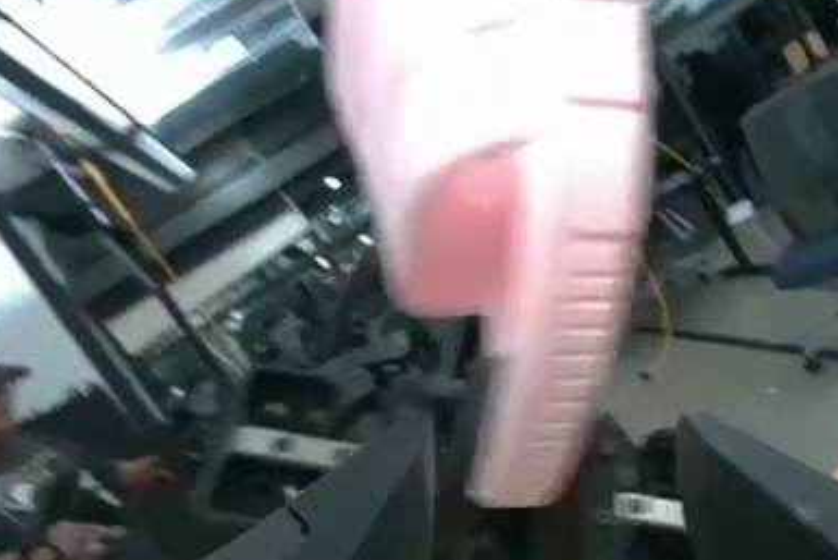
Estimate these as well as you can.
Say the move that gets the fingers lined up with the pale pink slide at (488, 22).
To line the gripper up with the pale pink slide at (488, 22), it should move 0.6 in to the left and 2.4 in up.
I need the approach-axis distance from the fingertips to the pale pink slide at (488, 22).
The gripper's remaining advance to be level with the pale pink slide at (488, 22) is 2.5 in.
